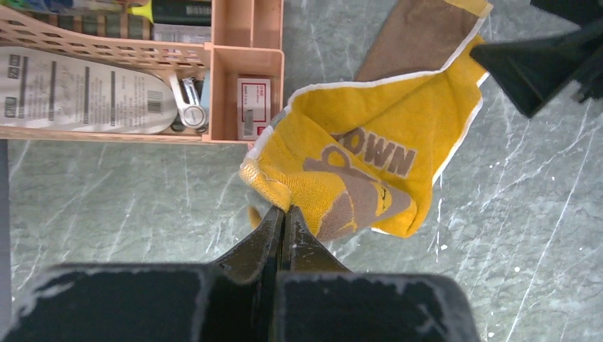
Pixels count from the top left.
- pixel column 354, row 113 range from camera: 35.4 centimeters
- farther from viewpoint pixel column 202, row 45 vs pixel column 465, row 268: Pixel column 465, row 268
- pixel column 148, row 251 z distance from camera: 35.6 centimeters
